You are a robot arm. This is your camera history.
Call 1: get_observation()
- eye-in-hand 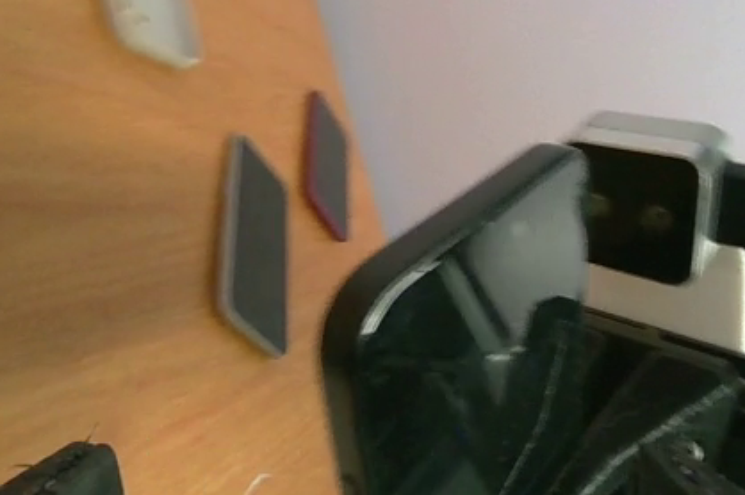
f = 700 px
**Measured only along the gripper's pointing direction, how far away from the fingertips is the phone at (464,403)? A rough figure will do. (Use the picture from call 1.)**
Something like 2 centimetres.

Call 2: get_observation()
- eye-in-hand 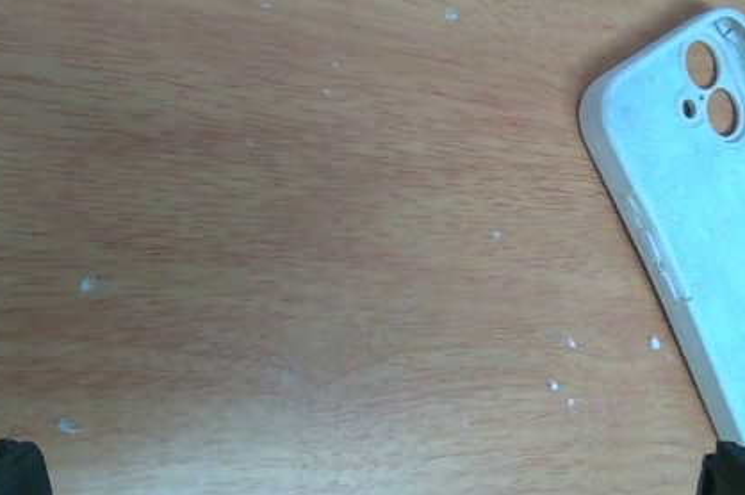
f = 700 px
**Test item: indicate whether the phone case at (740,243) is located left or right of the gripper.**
Going by the photo, right.

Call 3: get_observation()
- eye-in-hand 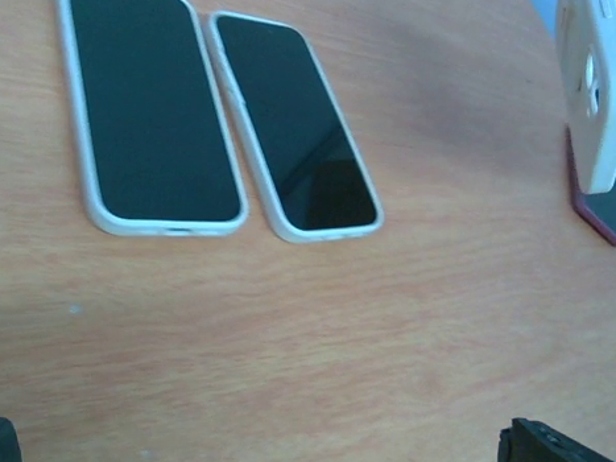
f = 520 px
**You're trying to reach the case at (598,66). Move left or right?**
The case at (598,66)? right.

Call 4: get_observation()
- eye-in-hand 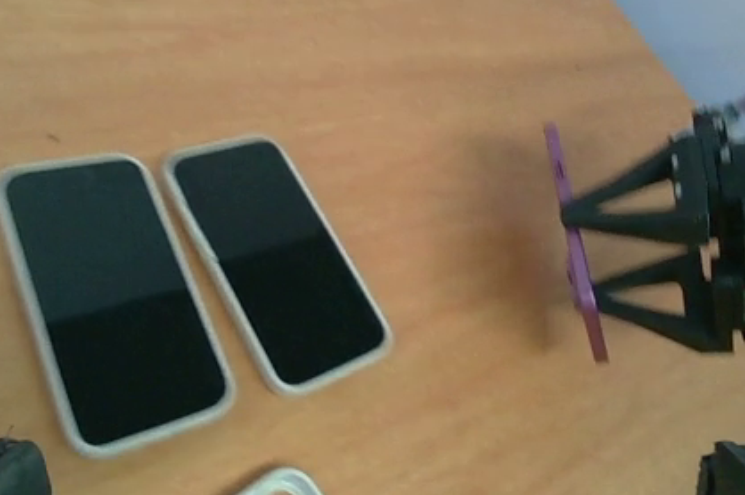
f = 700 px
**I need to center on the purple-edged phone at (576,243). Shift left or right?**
Right, that's it.

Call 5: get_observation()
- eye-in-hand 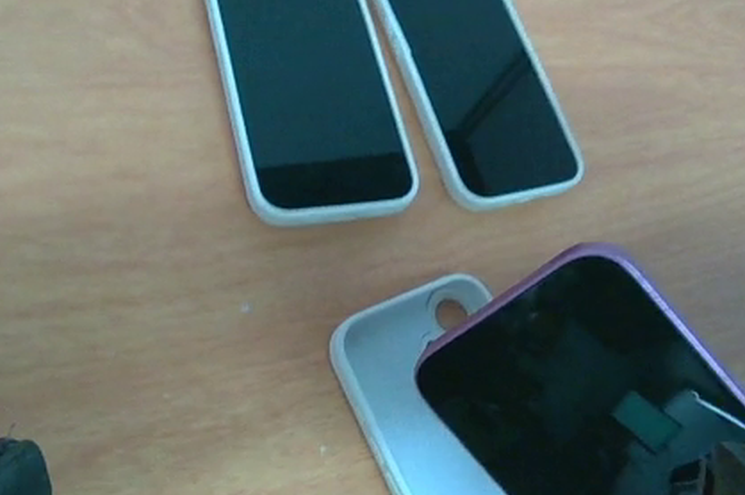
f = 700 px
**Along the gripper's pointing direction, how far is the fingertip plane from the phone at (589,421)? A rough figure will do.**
Around 7 centimetres forward.

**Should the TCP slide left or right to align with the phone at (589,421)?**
Right.

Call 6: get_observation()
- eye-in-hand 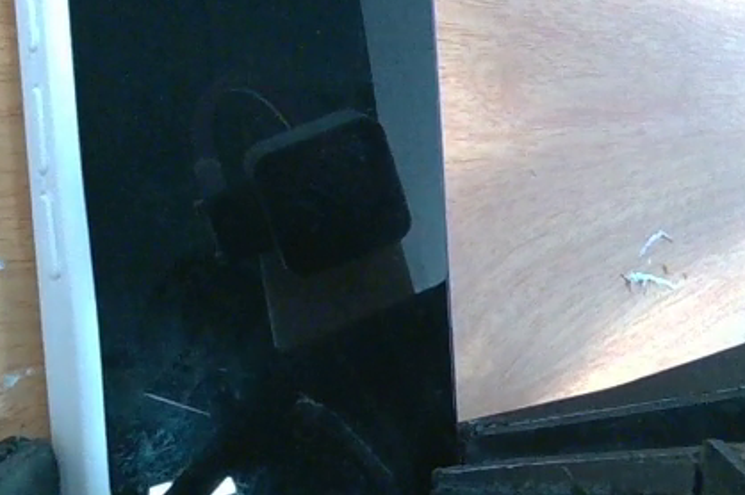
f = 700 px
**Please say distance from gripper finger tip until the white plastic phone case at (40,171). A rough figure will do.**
That's about 6 centimetres.

